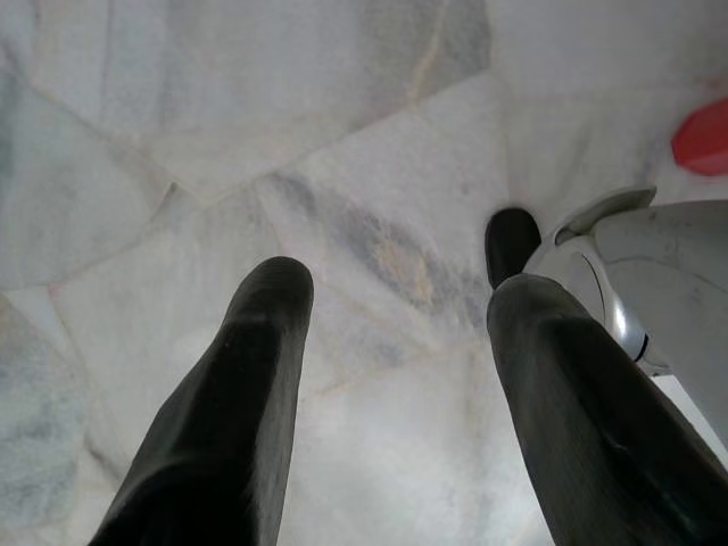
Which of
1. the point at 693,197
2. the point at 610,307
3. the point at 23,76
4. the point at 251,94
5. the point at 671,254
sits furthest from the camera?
the point at 23,76

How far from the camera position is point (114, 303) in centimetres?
73.2

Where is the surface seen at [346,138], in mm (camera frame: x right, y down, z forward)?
(-27, -186, 642)

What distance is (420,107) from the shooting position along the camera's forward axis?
62.0cm

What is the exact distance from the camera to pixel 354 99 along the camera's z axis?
63.4 centimetres

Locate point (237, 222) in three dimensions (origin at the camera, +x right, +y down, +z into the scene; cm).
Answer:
(-19.0, -7.3, 68.2)

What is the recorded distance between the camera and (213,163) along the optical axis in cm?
67.9

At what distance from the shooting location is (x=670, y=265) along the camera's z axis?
0.628 ft

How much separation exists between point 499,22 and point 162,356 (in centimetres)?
68.3

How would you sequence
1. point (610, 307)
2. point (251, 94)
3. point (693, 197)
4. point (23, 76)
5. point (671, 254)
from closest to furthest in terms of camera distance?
point (671, 254)
point (610, 307)
point (693, 197)
point (251, 94)
point (23, 76)

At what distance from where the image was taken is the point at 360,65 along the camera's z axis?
0.627 meters

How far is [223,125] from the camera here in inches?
26.40

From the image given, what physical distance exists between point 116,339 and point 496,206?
24.25 inches

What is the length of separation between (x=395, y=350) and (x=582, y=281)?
402mm

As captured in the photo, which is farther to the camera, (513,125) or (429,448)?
(429,448)

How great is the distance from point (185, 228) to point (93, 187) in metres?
0.167

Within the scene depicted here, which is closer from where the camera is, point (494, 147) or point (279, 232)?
point (494, 147)

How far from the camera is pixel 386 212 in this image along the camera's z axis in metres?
0.644

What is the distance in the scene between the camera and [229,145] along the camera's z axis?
67.2 centimetres

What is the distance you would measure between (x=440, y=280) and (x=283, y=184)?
0.855ft

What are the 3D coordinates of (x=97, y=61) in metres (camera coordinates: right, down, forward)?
(-0.405, -0.317, 0.696)

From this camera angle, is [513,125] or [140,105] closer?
[513,125]

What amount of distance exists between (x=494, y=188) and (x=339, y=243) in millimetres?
224
